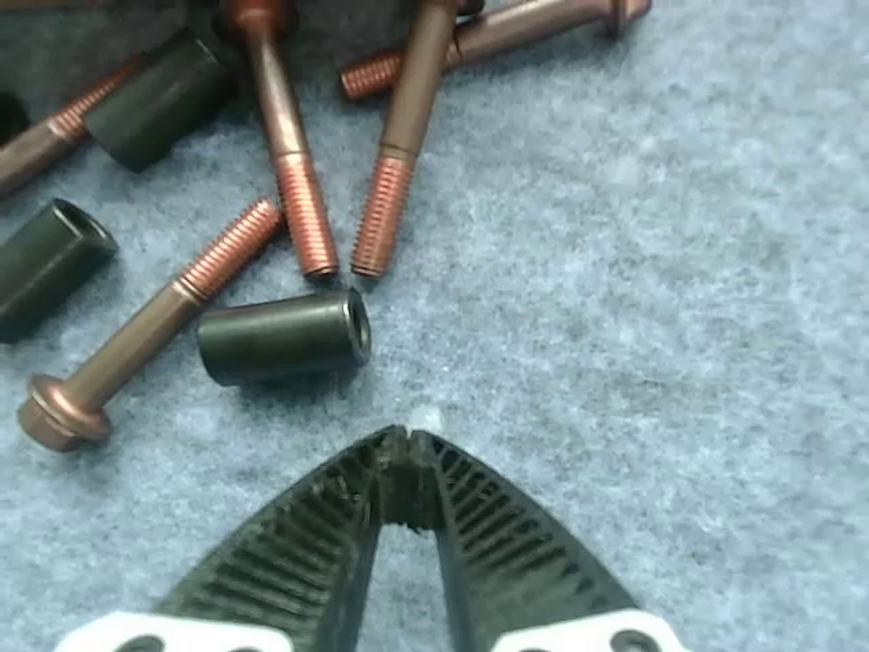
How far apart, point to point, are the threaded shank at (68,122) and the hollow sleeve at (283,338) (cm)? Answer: 8.4 centimeters
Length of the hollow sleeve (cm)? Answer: 3.7 centimeters
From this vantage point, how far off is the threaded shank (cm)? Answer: 15.4 centimeters
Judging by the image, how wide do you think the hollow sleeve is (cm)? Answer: 1.7 centimeters
